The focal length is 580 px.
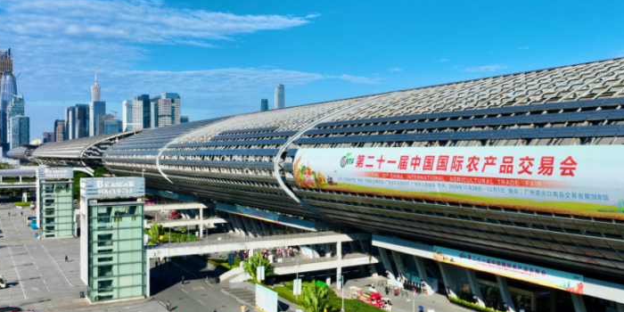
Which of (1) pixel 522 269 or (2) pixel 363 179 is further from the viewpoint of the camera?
(2) pixel 363 179

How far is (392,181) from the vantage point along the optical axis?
70559 millimetres

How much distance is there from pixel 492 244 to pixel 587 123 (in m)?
18.7

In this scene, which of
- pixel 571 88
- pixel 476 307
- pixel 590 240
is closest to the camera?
pixel 590 240

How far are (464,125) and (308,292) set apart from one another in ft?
87.7

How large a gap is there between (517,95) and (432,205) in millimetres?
16247

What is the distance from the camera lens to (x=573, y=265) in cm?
5732

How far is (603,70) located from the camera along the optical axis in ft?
208

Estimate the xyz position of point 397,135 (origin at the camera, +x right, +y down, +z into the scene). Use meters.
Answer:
(11.19, -2.75, 75.10)

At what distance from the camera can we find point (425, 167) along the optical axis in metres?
65.5

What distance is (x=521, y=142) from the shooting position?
55993mm

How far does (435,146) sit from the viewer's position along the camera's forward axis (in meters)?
66.5

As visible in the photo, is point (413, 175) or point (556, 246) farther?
point (413, 175)

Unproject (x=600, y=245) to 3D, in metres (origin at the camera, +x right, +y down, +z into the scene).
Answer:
(25.79, 8.02, 50.64)

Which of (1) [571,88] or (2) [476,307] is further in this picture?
(2) [476,307]

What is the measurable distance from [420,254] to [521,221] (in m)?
23.4

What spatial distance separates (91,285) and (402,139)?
45.5 metres

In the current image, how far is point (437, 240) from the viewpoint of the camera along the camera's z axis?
244 feet

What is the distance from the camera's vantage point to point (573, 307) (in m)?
65.9

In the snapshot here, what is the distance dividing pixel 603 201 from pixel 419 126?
29228mm

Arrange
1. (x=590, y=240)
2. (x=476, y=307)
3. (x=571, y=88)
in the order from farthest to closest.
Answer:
(x=476, y=307)
(x=571, y=88)
(x=590, y=240)

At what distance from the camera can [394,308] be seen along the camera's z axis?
247ft

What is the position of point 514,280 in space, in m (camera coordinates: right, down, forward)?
(25.03, 15.32, 70.64)
